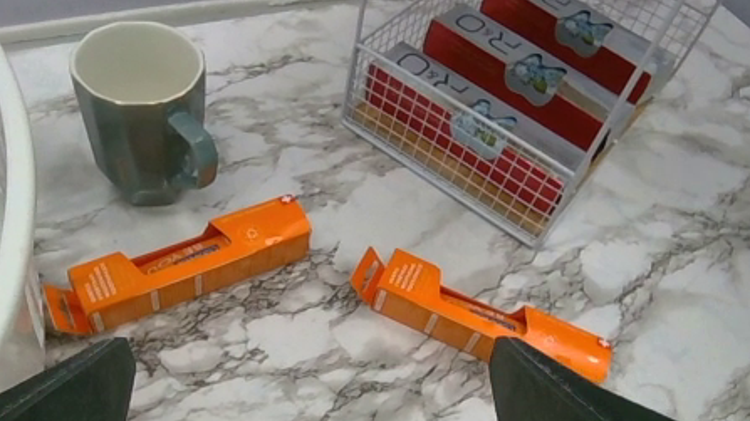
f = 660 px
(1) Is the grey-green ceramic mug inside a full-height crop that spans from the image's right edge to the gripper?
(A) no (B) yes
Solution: (A)
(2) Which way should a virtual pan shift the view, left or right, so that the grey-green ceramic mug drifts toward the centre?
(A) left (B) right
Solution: (A)
